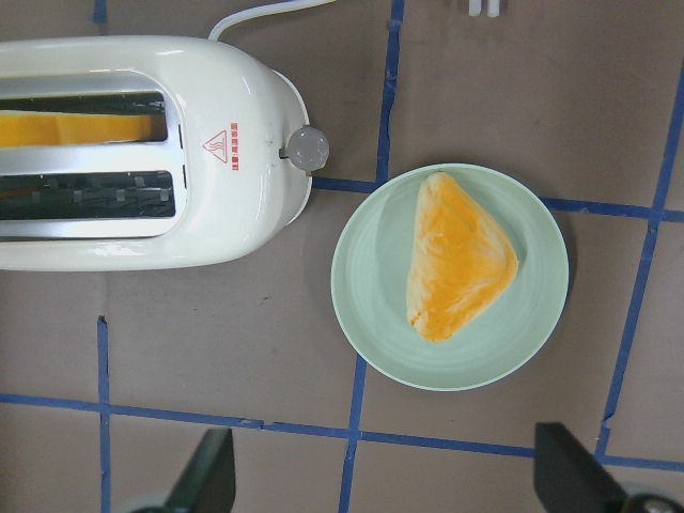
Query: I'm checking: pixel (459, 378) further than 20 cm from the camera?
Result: yes
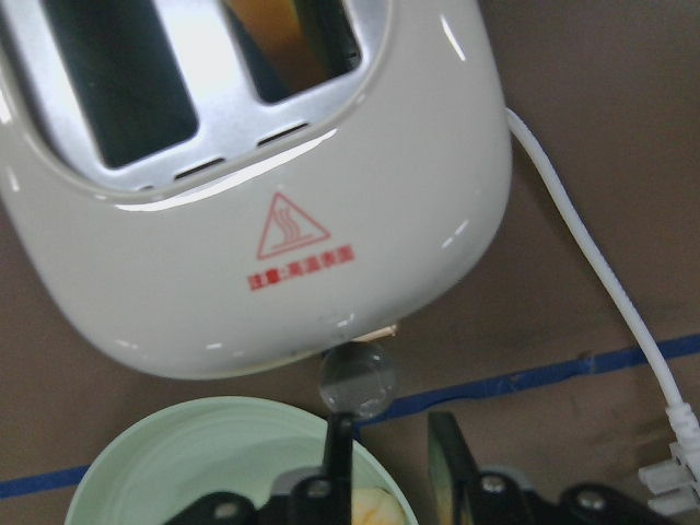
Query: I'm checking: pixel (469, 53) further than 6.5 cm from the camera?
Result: yes
